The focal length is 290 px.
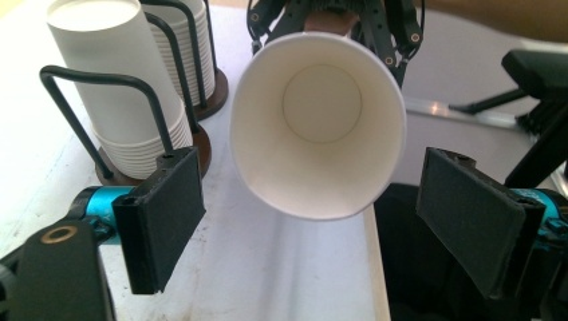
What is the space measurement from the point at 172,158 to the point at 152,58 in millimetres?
142

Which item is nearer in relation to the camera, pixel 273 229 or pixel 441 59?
pixel 273 229

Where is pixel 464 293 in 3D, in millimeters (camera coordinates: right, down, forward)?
(223, 165, 358)

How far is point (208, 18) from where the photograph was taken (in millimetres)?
303

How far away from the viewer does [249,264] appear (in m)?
0.240

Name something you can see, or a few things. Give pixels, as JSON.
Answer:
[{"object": "empty cup", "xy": [318, 123]}]

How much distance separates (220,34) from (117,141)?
0.285 m

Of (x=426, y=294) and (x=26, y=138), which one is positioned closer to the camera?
(x=26, y=138)

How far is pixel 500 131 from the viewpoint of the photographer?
1.241 meters

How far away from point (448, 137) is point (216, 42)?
1116mm

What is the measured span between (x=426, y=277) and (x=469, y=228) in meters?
0.356

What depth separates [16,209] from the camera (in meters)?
0.250

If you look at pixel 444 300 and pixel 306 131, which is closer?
pixel 306 131

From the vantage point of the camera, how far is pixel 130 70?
0.189 metres

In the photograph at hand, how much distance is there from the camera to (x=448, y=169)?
8.8cm

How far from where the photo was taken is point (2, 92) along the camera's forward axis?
1.083 ft

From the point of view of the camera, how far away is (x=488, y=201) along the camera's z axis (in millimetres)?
72

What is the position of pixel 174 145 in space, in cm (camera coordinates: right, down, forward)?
(-9.5, -1.3, 25.2)
